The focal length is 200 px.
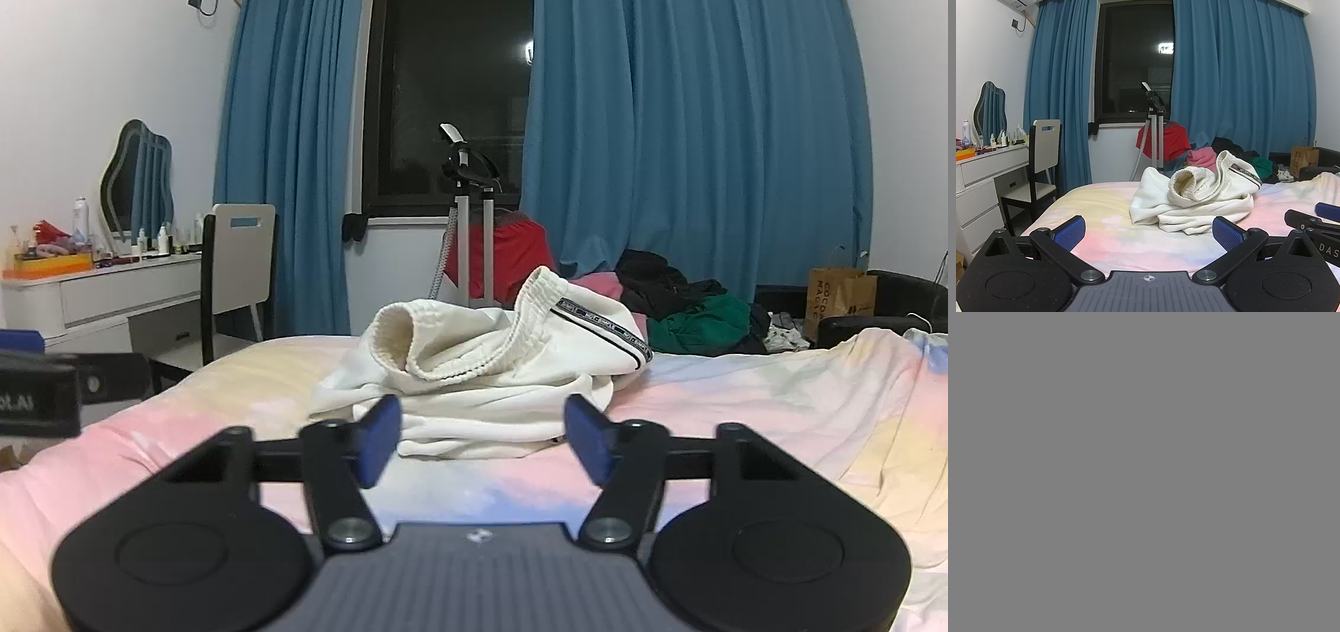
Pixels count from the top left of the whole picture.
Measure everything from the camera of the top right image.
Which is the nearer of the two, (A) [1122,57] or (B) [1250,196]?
(B) [1250,196]

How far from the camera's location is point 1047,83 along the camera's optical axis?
1.826 meters

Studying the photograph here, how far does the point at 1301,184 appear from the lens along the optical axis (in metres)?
0.677

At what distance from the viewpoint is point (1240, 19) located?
1443 mm

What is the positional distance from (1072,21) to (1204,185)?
214.0 centimetres

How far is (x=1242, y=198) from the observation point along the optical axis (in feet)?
1.743

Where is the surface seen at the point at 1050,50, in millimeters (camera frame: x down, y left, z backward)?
(-1183, 1070, -1766)

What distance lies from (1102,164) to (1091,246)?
159.0 cm

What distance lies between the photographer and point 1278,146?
62.97 inches

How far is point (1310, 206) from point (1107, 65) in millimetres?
2044

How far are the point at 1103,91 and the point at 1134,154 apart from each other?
73.9 cm

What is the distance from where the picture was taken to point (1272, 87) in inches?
59.67

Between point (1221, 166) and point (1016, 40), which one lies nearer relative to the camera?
point (1221, 166)

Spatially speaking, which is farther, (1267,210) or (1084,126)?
(1084,126)

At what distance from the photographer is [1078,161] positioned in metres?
1.893

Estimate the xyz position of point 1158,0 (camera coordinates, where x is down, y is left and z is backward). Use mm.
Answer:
(-1677, -112, -1646)

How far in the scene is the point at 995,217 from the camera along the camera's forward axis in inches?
38.12
